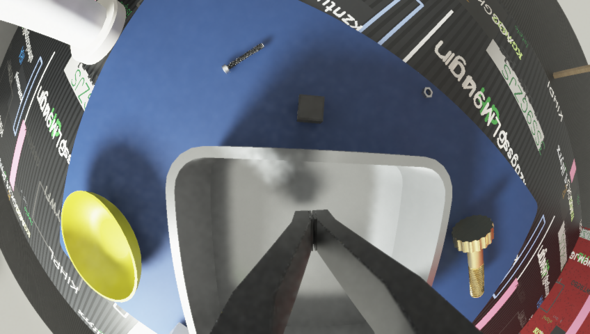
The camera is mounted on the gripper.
The bolt at (242, 58): still ahead of the fingertips after they advance 4 inches in the direction they face? Answer yes or no.

No

The surface at (221, 26): still ahead of the fingertips after they advance 1 inch in the direction they face? Answer yes or no.

Yes

The bin at (265, 199): still ahead of the fingertips after they advance 3 inches in the direction they face? Answer yes or no.

No

The cube at (310, 108): still ahead of the fingertips after they advance 3 inches in the direction they face? Answer yes or no.

No

The nut at (428, 91): still ahead of the fingertips after they advance 1 inch in the direction they face? Answer yes or no.

Yes

The bowl at (101, 245): still ahead of the fingertips after they advance 2.9 inches in the direction they face? Answer yes or no.

No

Is my hand nearer to the surface at (374, 113) or to the bolt at (471, 241)?

surface at (374, 113)

Aligning with the nut at (428, 91). Lateral correction? Vertical correction in inches? Count left and up as positive.

(-4.7, +4.1)

